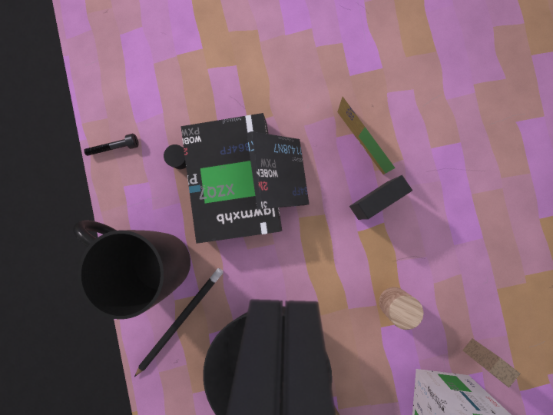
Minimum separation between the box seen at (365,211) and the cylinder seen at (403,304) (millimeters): 76 mm
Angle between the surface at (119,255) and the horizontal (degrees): 86°
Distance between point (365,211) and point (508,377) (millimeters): 185 mm
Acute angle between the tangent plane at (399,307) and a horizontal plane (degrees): 0°
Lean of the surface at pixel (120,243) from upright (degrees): 3°
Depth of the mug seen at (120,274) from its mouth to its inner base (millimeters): 86 mm
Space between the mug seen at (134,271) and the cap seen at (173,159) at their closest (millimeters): 68 mm
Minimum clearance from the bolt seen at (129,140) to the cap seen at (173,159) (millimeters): 35 mm
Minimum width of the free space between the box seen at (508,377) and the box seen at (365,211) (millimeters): 160 mm
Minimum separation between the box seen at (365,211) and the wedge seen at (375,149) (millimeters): 8 mm
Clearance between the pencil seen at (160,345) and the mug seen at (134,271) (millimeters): 19 mm
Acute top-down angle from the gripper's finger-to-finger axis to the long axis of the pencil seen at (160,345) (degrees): 52°
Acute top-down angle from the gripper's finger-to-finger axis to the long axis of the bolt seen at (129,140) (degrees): 14°
